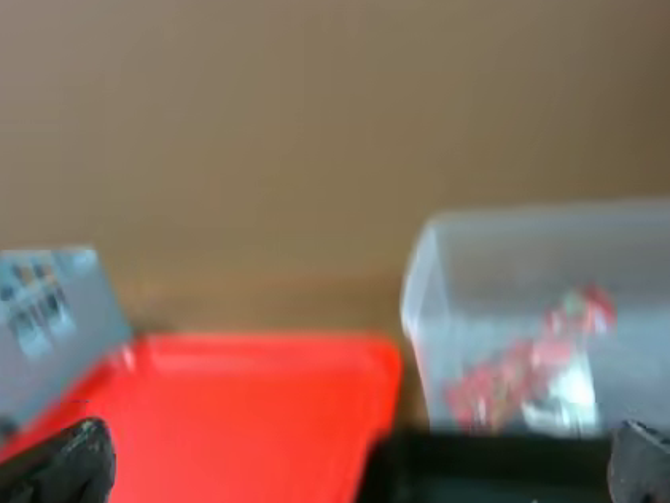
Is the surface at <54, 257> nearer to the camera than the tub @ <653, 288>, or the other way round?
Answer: the tub @ <653, 288>
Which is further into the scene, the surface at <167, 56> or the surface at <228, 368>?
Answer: the surface at <167, 56>
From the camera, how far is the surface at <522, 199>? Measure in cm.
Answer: 58.4 centimetres
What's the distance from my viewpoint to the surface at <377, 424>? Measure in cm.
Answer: 36.9 centimetres
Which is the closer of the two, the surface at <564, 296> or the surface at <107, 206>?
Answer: the surface at <564, 296>
